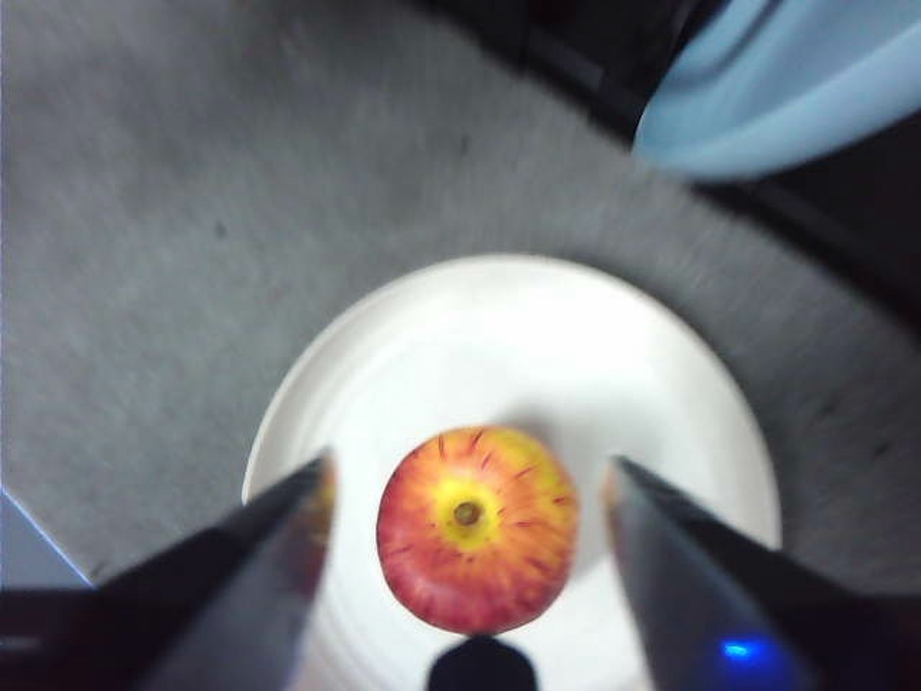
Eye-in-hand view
**Could you estimate how far the plate at (432, 346) is from the fingertips of the gripper (centimetres)? Just the number.**
15.0

